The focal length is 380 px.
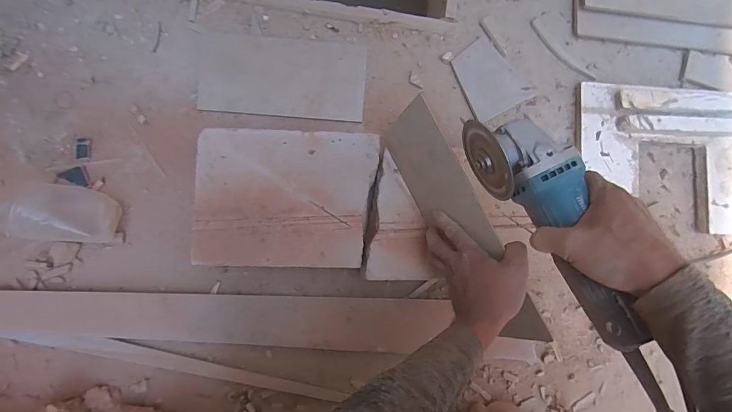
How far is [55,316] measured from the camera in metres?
0.559

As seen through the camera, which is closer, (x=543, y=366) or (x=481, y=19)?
(x=543, y=366)

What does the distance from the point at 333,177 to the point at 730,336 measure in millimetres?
439

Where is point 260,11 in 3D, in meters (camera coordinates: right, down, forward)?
(-0.182, -0.335, 0.648)

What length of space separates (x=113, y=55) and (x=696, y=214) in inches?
40.67

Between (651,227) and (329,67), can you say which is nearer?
(651,227)

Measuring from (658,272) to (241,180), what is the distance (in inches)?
19.07

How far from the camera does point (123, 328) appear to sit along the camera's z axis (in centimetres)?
55.7

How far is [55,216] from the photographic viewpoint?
20.76 inches

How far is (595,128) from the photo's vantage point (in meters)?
0.644

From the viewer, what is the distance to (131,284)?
1.895 ft

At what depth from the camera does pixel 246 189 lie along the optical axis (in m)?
0.541

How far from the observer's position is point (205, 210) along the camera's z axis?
53.3 centimetres

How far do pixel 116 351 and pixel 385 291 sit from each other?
41.1cm

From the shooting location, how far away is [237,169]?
543 mm

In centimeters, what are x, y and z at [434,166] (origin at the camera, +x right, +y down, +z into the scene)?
(8.6, -5.0, 47.4)

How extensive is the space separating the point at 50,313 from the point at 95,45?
0.431 metres

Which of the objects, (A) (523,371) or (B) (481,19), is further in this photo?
(B) (481,19)

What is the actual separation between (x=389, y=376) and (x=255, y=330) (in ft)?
1.033

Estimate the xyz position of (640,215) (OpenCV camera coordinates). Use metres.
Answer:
(0.233, 0.009, 0.320)

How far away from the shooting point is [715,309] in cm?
27.4
